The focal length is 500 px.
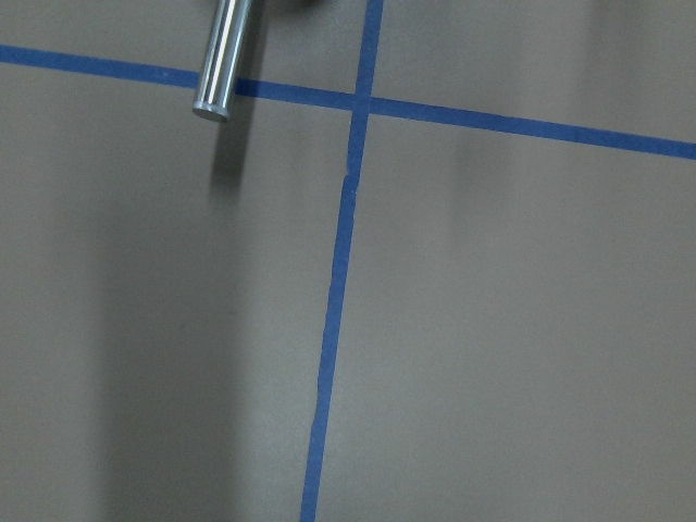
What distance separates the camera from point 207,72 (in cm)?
25.0

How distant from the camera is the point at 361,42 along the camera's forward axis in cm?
30.5

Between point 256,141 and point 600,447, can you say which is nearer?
point 256,141

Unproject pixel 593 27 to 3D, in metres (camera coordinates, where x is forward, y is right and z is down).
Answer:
(0.312, 0.152, -0.144)

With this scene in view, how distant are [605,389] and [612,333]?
3.8cm

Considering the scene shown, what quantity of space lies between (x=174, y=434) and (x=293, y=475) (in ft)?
0.265

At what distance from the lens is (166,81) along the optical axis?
301mm

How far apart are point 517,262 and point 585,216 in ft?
0.173

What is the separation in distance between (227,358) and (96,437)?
0.320ft

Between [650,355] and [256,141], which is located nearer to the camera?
[256,141]

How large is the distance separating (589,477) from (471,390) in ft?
0.340

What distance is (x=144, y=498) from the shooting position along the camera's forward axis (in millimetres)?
323

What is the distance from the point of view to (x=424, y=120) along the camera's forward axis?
0.311 meters

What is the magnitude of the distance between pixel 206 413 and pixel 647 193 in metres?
0.316

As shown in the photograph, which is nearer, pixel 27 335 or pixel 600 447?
pixel 27 335

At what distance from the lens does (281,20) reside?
30.1cm

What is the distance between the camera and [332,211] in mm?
313

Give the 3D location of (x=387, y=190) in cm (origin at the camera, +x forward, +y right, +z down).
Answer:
(31.4, 2.4, -4.3)

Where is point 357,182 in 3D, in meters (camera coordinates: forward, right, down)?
(0.313, 0.005, -0.048)

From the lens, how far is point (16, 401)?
1.028ft

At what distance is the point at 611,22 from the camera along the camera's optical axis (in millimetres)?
312
